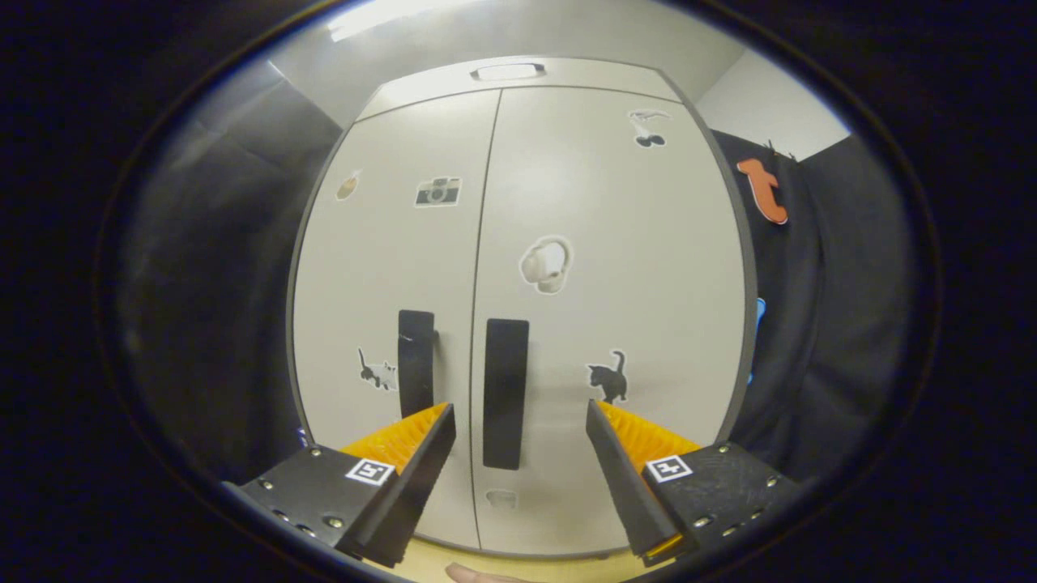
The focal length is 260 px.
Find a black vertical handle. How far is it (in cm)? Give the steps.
Position in the image: (505, 330)
Edges: (483, 393), (524, 395)
Span in the image = √((524 - 483)² + (395 - 393)²) = 41 px
True span ≈ 2.9 cm
Depth = focal length × true span / span in the image = 260 × 2.9 / 41 = 18.4 cm
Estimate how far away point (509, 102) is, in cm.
22.7
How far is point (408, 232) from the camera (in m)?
0.23
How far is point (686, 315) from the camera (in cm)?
18.7
